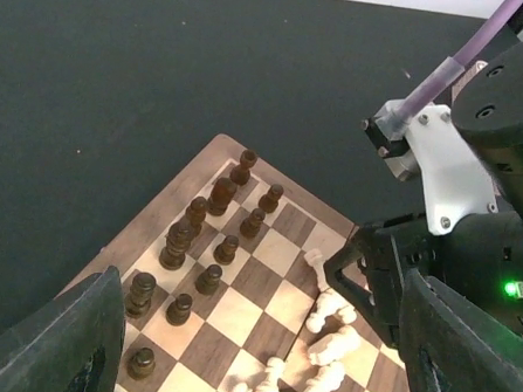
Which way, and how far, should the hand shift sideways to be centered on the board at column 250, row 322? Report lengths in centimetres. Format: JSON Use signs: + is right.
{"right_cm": -1.0}
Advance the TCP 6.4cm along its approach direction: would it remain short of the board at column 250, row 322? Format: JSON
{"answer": true}
